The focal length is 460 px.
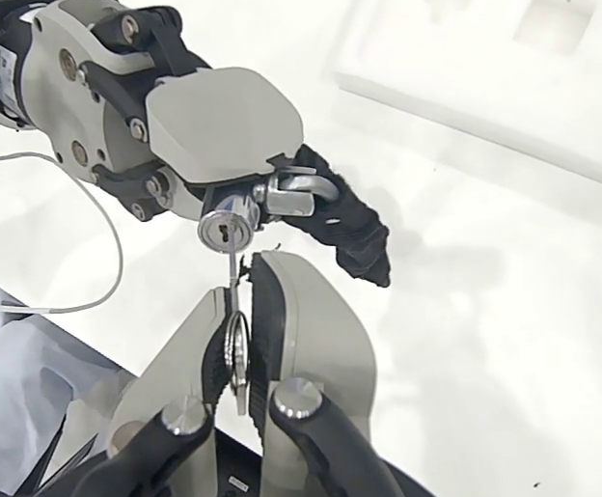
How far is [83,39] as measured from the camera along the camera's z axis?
0.575 feet

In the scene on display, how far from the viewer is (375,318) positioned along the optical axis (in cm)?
46.2

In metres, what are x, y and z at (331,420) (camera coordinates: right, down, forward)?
(0.005, 0.031, 0.081)

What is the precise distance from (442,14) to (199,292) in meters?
0.369

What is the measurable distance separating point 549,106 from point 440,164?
10.0 centimetres

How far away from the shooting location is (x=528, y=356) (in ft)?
1.381

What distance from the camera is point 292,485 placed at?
86mm

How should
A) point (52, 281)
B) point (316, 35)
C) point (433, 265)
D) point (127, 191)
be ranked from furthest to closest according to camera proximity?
point (52, 281) → point (316, 35) → point (433, 265) → point (127, 191)

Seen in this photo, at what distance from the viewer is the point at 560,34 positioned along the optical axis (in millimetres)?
413

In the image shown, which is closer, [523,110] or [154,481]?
[154,481]

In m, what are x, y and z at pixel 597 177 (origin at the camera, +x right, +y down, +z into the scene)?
(0.251, -0.060, 0.410)

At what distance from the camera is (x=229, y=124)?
0.163m

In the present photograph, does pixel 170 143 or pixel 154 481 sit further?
pixel 170 143

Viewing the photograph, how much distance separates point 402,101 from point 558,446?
34.3 cm

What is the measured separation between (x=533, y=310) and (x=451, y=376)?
0.094 meters

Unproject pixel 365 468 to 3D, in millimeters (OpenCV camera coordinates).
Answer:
(10, 36, 74)

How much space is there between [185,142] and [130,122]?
0.114 feet

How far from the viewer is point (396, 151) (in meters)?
0.474

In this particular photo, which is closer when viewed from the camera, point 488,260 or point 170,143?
point 170,143

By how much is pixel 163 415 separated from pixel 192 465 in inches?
0.42

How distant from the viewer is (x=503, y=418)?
0.420m

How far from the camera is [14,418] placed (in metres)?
0.683

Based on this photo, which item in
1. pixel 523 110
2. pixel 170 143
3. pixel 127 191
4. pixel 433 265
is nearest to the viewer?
pixel 170 143
